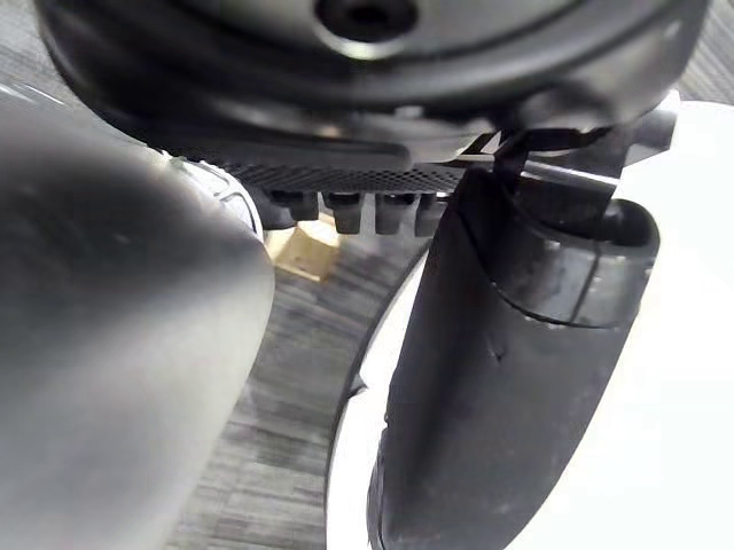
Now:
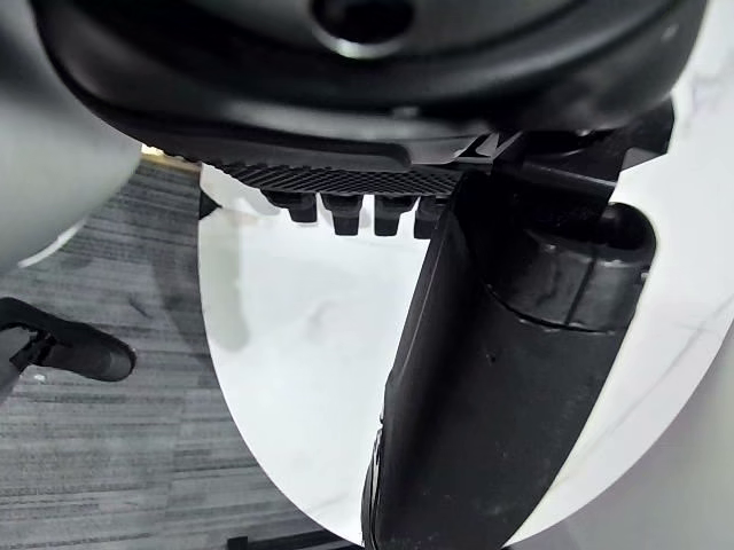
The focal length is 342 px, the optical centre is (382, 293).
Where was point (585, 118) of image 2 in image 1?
on the gripper
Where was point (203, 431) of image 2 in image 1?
[248, 502]
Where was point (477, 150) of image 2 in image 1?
on the gripper
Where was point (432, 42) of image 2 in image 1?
on the gripper
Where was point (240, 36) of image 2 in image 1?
on the gripper
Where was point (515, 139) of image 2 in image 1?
on the gripper
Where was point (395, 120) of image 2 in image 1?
on the gripper
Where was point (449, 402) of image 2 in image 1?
on the gripper
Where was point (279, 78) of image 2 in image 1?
on the gripper
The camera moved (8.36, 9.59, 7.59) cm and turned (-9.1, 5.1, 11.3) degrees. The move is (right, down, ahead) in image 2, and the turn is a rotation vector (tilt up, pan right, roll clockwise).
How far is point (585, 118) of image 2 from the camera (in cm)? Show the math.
Same point in image 1: it moves with the camera, so can't triangulate
Estimated depth ≈ 4.6 cm
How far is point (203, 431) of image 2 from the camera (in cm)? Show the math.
Same point in image 1: (248, 502)
Lens distortion: small
Without the rotation = (248, 502) rotated by (9.1, -5.1, -11.3) degrees = (262, 462)
Disparity in x = 262 - 203 = 59 px
Pixels from centre = 262 - 382 = -120 px
Depth = (focal length * move right - pixels from centre * move ahead) / disparity = (342 * 8.36 - (-120) * 7.59) / 59 = (2859.12 - (-910.8)) / 59 = 3769.92 / 59 = 63.9 cm
